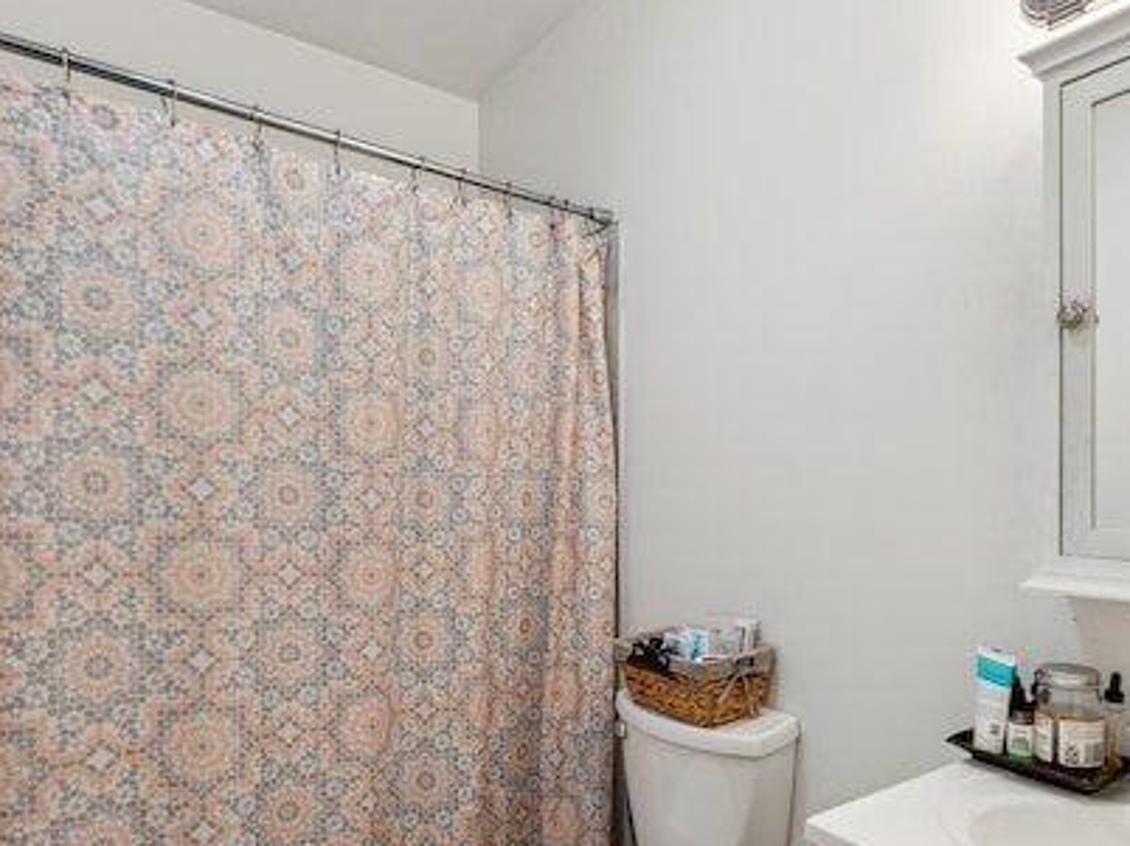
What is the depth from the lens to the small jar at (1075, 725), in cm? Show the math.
Edges: (1071, 663), (1070, 772)
Real size across the view ≈ 14.1 cm
Apparent size = sqrt((1071 - 1070)^2 + (772 - 663)^2) = 109 px
Focal length ≈ 750 px
Distance = focal length * real size / apparent size = 750 * 14.1 / 109 = 97.0 cm
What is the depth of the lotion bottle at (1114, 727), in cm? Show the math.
Edges: (1111, 671), (1116, 772)
Real size across the view ≈ 13.6 cm
Apparent size = sqrt((1116 - 1111)^2 + (772 - 671)^2) = 101 px
Distance = focal length * real size / apparent size = 750 * 13.6 / 101 = 101.0 cm
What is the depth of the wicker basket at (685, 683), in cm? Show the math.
Edges: (615, 663), (770, 692)
Real size across the view ≈ 30.4 cm
Apparent size = sqrt((770 - 615)^2 + (692 - 663)^2) = 158 px
Distance = focal length * real size / apparent size = 750 * 30.4 / 158 = 144.3 cm
